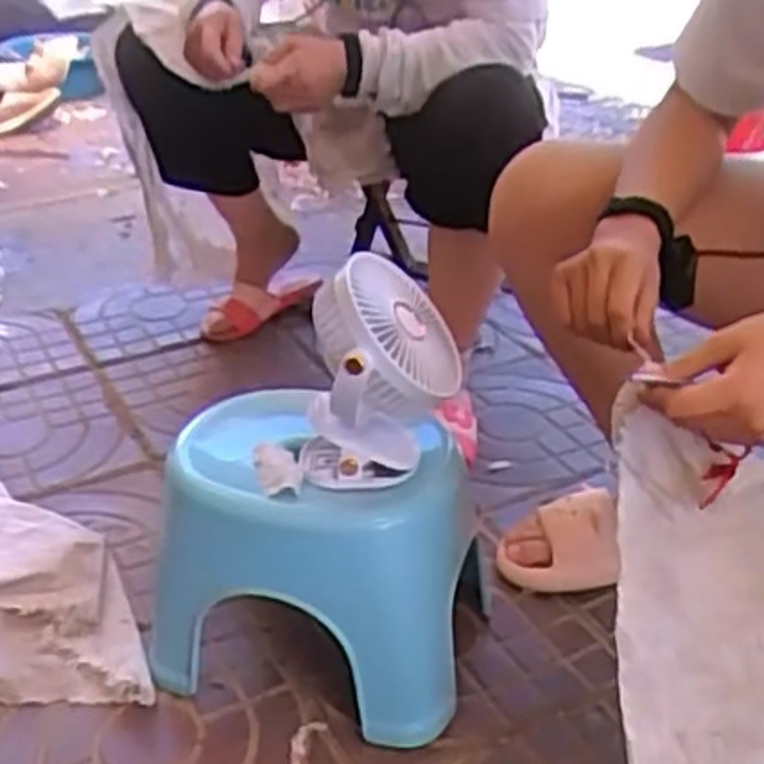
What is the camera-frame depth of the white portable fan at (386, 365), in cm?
94.3
